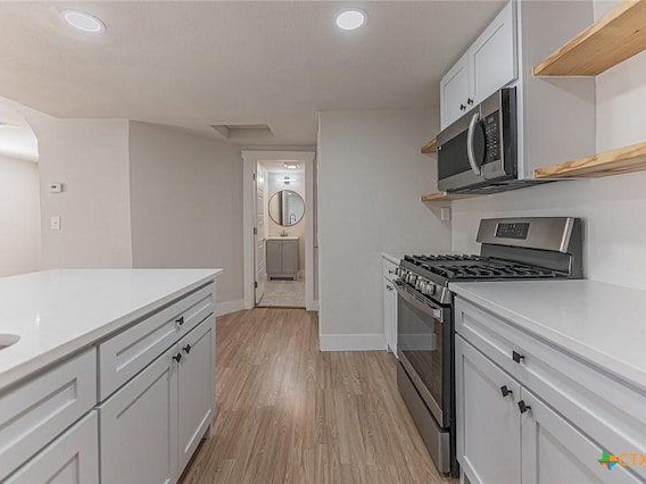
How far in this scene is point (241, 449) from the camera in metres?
1.83

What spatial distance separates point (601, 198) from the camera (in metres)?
1.41

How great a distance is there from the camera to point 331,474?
1.64 metres

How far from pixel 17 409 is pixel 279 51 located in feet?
6.88

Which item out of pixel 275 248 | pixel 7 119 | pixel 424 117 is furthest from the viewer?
pixel 275 248

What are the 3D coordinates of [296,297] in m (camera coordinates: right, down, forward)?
(-0.43, 0.90, 5.68)

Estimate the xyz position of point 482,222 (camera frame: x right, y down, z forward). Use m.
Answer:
(1.06, -0.13, 2.29)

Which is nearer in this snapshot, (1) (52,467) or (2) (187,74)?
(1) (52,467)

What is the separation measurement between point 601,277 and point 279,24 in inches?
76.9

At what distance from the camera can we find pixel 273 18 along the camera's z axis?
1796 mm

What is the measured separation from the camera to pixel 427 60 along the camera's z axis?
2235 millimetres

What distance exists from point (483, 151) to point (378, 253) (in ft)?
5.62

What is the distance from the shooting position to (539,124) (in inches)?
59.2

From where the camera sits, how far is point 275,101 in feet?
9.95

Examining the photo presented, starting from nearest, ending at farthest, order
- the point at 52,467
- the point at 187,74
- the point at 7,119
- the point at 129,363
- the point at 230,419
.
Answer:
1. the point at 52,467
2. the point at 129,363
3. the point at 230,419
4. the point at 187,74
5. the point at 7,119

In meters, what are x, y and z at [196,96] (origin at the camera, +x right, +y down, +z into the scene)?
(-1.05, -1.21, 2.91)

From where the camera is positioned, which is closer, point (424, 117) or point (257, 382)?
point (257, 382)

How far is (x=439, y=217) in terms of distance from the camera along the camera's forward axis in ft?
10.6

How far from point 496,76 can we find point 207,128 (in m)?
3.17

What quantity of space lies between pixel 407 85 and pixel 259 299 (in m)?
3.64

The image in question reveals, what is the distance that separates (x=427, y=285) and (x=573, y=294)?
619 millimetres

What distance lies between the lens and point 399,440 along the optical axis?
6.17 feet
